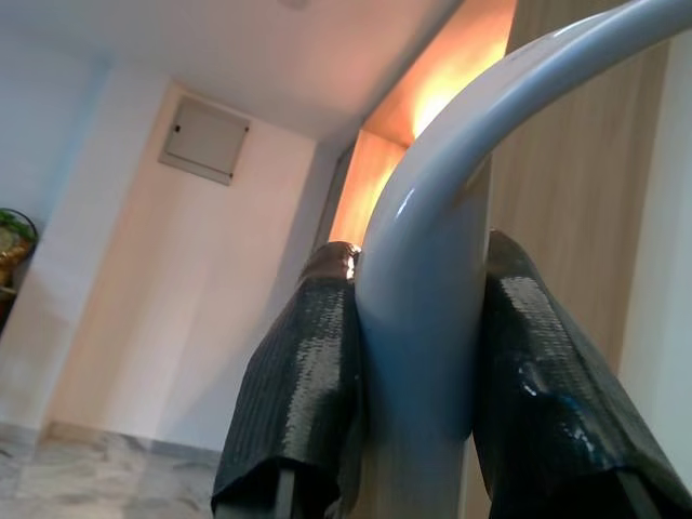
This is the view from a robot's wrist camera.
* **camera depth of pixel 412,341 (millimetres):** 67
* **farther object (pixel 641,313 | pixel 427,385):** pixel 641,313
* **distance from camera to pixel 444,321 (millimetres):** 66
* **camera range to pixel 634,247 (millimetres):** 934
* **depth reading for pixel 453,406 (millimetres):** 71
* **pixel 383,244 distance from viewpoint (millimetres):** 65
